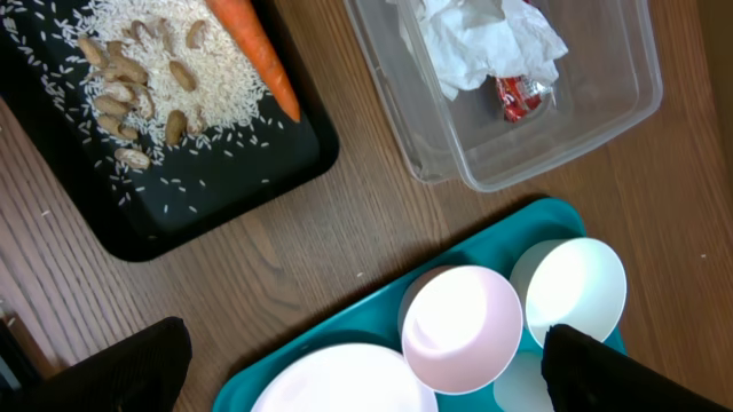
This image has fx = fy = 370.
On which side, left or right, of the fingers is the shallow black rectangular tray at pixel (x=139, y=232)?
Answer: Left
The orange carrot: offset from the fingertips, in the hand frame?
Answer: Left: 0.085 m / up: 0.058 m / forward: 0.237 m
Is the shallow black rectangular tray still farther away than 0.1 m along the line the tool tip is pointing? (Y/N)
Answer: Y
